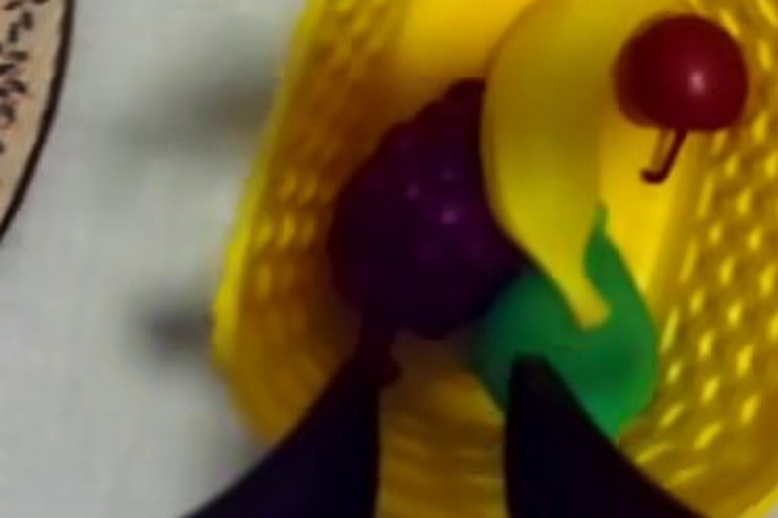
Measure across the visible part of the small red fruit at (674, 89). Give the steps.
Physical span ≈ 4.1 cm
Endpoints: (634, 37), (705, 130)
Span in pixels = √((705 - 634)² + (130 - 37)²) = 117 px
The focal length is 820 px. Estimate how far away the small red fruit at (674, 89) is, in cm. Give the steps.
Distance = focal length · physical span / span in pixels = 820 · 4.1 / 117 = 28.7 cm
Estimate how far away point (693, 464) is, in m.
0.252
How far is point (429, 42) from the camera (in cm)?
30.2
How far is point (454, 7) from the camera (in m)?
0.304
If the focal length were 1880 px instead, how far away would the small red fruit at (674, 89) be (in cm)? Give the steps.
Distance = focal length · physical span / span in pixels = 1880 · 4.1 / 117 = 65.9 cm
